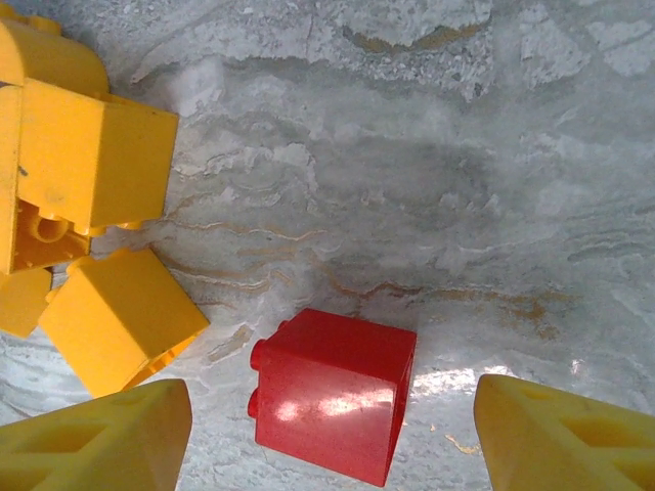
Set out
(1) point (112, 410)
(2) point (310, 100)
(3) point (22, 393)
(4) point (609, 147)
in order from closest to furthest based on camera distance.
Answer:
(1) point (112, 410) < (4) point (609, 147) < (2) point (310, 100) < (3) point (22, 393)

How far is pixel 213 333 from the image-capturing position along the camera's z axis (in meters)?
0.152

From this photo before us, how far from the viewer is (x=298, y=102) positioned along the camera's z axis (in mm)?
125

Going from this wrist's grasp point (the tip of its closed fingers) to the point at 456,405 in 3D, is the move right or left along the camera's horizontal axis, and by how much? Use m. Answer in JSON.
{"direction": "right", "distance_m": 0.039}

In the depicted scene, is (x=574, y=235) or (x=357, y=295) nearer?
(x=574, y=235)

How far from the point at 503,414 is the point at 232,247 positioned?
0.099 meters

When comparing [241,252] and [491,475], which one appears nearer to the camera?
[491,475]

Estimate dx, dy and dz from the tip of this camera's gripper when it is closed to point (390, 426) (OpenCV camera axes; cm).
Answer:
(1.5, 1.1, 0.8)

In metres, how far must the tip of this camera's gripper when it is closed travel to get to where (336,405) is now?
0.016

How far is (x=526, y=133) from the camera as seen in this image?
0.106 meters

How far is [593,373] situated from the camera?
11.1cm

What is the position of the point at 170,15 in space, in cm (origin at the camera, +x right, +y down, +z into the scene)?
(-5.4, -7.8, 13.4)

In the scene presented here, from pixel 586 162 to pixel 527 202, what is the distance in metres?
0.017

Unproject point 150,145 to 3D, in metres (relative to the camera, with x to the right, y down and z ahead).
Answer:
(-0.059, -0.033, 0.132)

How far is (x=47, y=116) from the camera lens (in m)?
0.118

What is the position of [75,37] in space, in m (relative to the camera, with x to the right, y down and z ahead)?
(-0.095, -0.078, 0.149)

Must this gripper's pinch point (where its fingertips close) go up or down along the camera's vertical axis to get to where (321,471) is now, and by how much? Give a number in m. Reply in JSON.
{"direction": "down", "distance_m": 0.048}

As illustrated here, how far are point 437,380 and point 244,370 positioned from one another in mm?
71

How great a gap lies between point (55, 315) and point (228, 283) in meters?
0.057

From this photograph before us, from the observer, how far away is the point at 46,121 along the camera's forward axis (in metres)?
0.119

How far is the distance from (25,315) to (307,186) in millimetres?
138

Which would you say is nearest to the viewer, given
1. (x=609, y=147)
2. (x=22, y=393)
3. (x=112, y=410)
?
(x=112, y=410)

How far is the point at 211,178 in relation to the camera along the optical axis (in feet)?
0.459

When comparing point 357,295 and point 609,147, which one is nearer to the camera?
point 609,147

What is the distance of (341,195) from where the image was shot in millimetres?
125

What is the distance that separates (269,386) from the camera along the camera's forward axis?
112mm

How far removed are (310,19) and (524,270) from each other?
9.6cm
